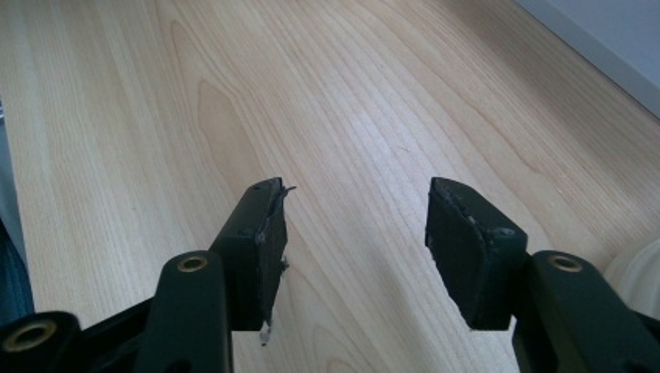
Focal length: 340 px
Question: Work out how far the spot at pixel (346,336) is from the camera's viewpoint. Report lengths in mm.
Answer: Looks like 151 millimeters.

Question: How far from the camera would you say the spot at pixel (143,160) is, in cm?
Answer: Depth: 19.6 centimeters.

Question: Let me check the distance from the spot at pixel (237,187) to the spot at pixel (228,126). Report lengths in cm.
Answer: That's roughly 3.9 centimeters.

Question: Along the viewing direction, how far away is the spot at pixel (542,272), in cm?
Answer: Somewhere near 6.5 centimeters.

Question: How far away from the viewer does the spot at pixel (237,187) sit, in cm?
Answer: That's 18.3 centimeters.

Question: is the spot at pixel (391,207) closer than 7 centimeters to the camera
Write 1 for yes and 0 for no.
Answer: 0

